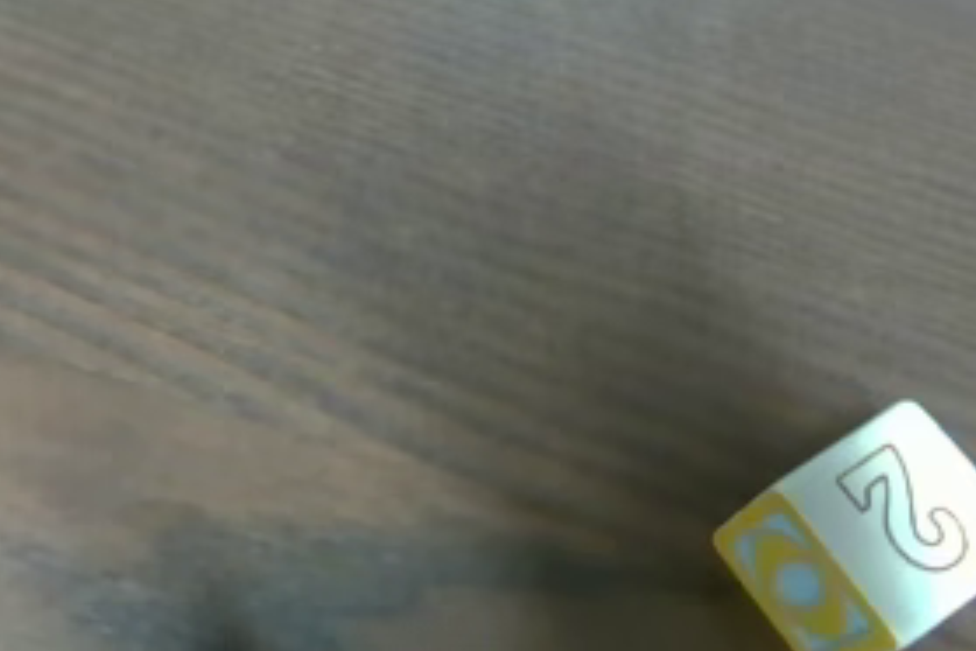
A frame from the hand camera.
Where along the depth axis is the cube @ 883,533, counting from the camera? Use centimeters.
Looks like 17.1 centimeters.

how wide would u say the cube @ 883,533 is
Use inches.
Approximately 1.6 inches.

